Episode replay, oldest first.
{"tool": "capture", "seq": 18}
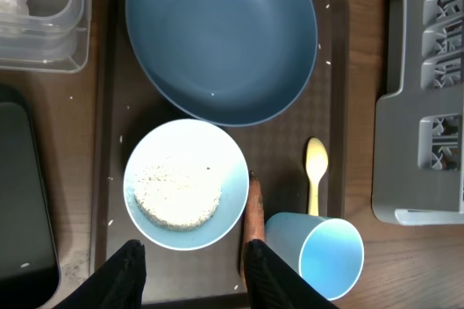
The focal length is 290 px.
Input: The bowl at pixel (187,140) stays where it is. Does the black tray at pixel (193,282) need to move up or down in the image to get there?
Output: up
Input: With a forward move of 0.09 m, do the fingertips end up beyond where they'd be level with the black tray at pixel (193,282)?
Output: no
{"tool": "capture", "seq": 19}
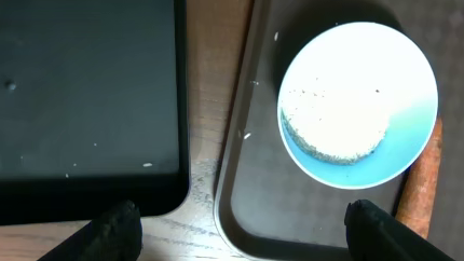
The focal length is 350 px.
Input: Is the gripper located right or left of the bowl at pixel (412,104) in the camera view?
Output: left
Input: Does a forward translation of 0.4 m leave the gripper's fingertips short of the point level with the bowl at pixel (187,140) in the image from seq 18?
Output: no
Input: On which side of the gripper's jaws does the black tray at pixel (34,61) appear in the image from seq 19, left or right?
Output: left
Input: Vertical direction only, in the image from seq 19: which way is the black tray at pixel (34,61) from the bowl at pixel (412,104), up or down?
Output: up
